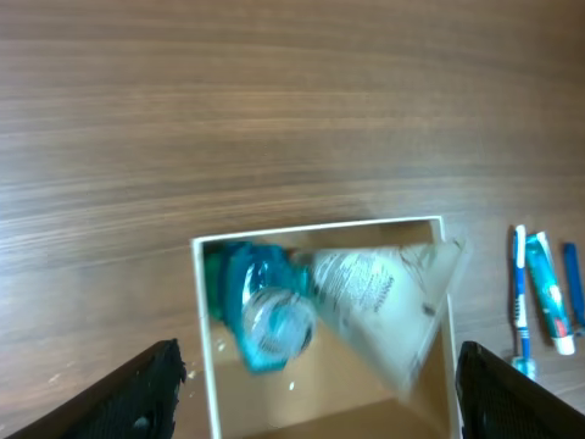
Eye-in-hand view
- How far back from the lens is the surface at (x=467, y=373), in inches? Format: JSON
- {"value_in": 3.4}
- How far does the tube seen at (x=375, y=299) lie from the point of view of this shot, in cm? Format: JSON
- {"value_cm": 21.1}
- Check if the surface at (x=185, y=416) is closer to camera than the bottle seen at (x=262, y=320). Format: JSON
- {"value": false}
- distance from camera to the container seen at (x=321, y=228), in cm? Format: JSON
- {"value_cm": 36.7}
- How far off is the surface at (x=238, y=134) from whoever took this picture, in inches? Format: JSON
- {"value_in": 14.4}
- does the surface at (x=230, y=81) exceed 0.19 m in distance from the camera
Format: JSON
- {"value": true}
